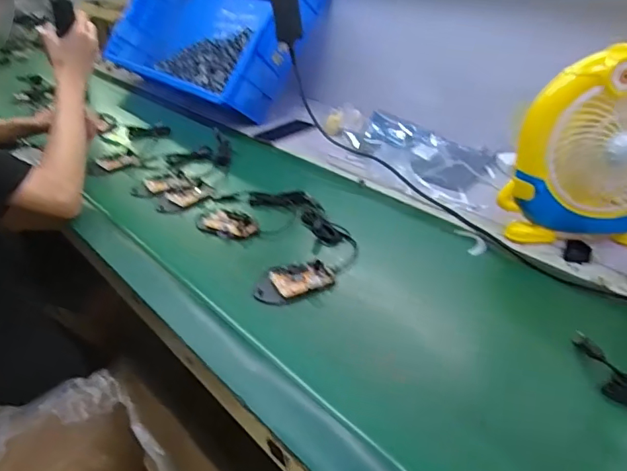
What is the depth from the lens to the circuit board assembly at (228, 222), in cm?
76.1
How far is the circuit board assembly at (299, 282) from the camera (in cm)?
63.7
